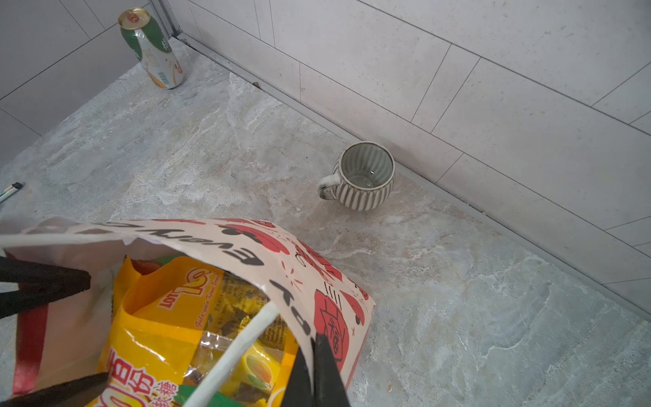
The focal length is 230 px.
The depth of point (218, 247) is 8.8 centimeters.
From the viewpoint, point (586, 106) is farther than point (208, 328) by approximately 10.2 centimeters.
From the lens, point (371, 235) is about 39.6 centimeters away.
The camera sees point (169, 184) at a depth of 42.5 centimeters.
Relative to the camera, point (194, 46) sits at a depth of 57.5 centimeters.
The z-distance from the camera to point (477, 223) is 40.5 centimeters.
The straight-line distance between point (169, 184) and point (371, 235) is 38.0 centimeters.
